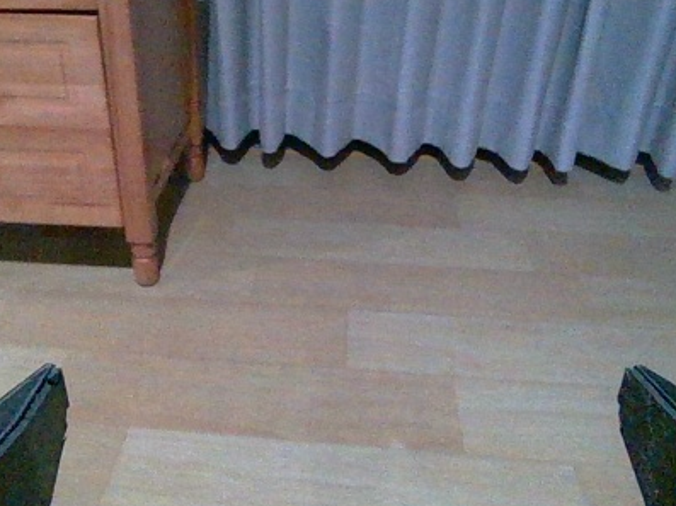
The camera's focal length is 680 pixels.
| the surface at x=549, y=142 depth estimate | 1.2 m. |
| the surface at x=572, y=273 depth (from camera) | 1.1 m. |
| d_depth(the surface at x=257, y=196, the surface at x=472, y=278) | 0.2 m. |
| Euclidean distance the surface at x=280, y=99 to the surface at x=257, y=196 | 0.2 m. |
